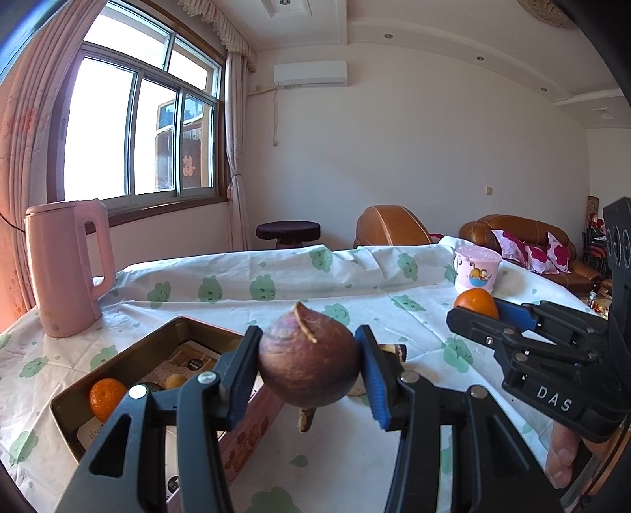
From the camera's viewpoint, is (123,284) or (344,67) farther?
(344,67)

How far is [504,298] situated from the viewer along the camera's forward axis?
363 mm

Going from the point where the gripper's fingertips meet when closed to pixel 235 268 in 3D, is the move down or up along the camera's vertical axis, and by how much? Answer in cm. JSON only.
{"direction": "up", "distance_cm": 3.8}

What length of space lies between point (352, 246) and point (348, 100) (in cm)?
162.6

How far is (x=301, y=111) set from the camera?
86.22 inches

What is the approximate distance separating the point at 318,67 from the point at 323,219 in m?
1.731

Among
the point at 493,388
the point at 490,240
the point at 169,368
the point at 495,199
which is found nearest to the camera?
the point at 493,388

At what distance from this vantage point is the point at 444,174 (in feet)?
7.187

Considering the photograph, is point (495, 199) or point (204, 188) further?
point (495, 199)

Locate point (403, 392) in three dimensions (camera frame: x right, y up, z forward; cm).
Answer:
(3.3, -4.3, 7.2)

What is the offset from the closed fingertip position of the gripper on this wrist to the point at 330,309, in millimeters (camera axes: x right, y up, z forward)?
(34, -27, 241)

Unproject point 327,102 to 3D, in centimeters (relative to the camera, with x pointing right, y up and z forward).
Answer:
(19.7, 179.6, 212.3)

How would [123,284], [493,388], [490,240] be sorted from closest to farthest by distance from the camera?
[493,388] < [123,284] < [490,240]

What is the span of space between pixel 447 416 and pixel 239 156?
8.172ft

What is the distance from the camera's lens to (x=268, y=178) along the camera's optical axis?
2464mm

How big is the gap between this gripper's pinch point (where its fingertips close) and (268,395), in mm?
79

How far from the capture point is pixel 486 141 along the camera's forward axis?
76.70 inches

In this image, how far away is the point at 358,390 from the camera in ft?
0.658

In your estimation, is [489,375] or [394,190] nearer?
[489,375]

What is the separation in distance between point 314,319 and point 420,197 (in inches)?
104.40

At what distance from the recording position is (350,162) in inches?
91.13

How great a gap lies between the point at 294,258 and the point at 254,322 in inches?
6.18

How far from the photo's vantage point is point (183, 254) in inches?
64.80

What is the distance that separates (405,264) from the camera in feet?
1.507

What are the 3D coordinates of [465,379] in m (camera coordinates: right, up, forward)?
(0.170, -0.118, 0.202)

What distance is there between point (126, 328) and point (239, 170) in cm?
222.1

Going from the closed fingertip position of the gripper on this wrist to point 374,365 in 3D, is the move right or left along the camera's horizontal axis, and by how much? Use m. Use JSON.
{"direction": "right", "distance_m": 0.025}
